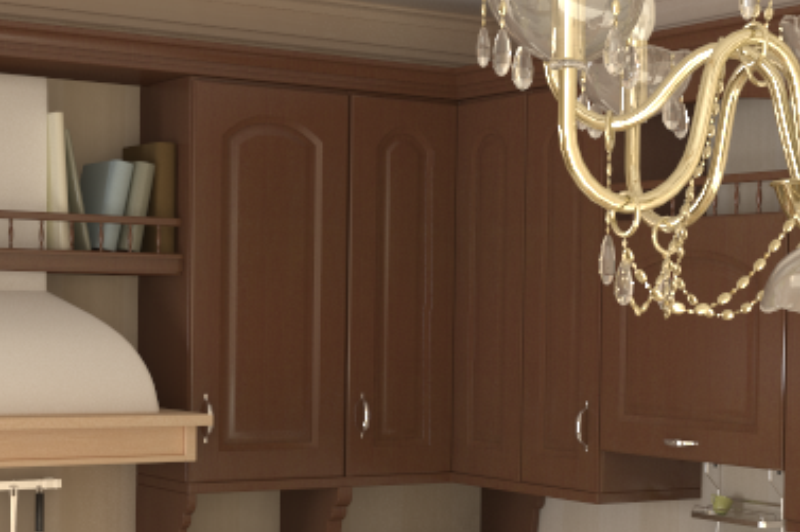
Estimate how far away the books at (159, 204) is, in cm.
437.9
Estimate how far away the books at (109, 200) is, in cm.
431.7
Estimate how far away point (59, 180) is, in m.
4.220
